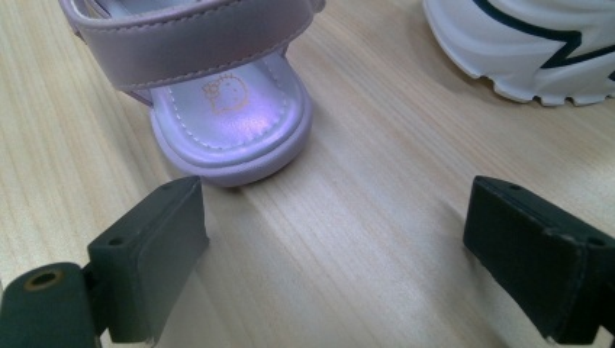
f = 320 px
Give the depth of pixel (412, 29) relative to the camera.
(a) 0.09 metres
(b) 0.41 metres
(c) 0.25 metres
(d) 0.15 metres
d
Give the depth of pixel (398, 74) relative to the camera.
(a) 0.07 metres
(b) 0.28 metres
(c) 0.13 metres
c
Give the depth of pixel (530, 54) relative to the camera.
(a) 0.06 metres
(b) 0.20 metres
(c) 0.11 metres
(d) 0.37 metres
c
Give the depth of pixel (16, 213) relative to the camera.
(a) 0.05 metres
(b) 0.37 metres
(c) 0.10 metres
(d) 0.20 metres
c
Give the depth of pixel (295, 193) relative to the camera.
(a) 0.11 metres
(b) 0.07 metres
a
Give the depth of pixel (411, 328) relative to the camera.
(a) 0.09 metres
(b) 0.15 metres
a
